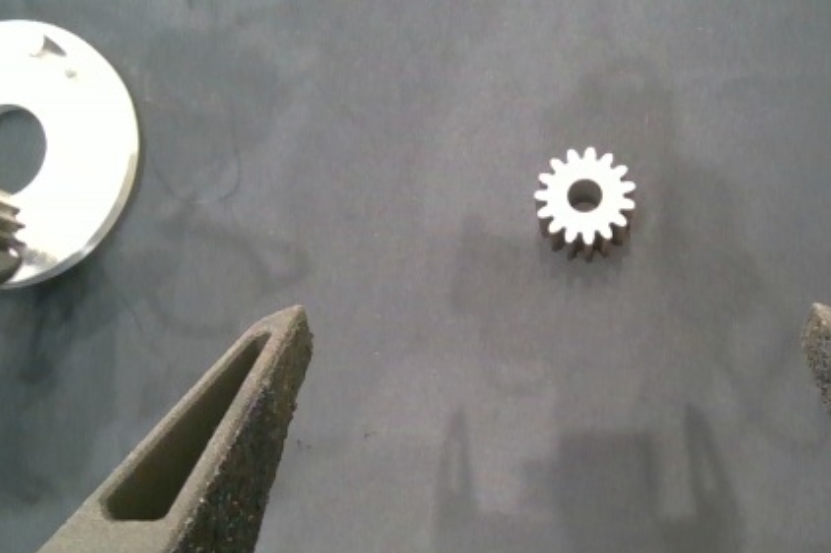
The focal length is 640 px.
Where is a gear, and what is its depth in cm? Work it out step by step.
Pixel: (587, 205)
Endpoints: (585, 150), (585, 248)
Size in the image = 248 - 150 = 98 px
True size ≈ 4.2 cm
Distance = focal length × true size / size in the image = 640 × 4.2 / 98 = 27.4 cm
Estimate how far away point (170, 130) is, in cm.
31.8
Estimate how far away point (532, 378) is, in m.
0.286
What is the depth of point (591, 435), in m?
0.281
